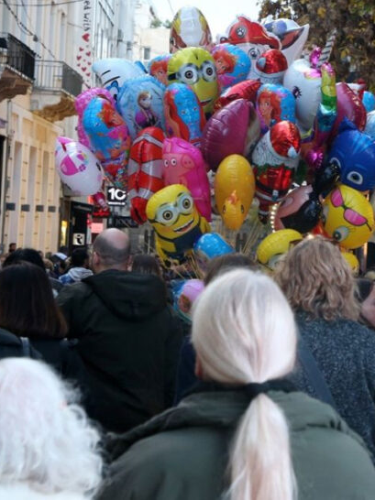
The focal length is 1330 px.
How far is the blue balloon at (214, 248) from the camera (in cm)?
1246.9
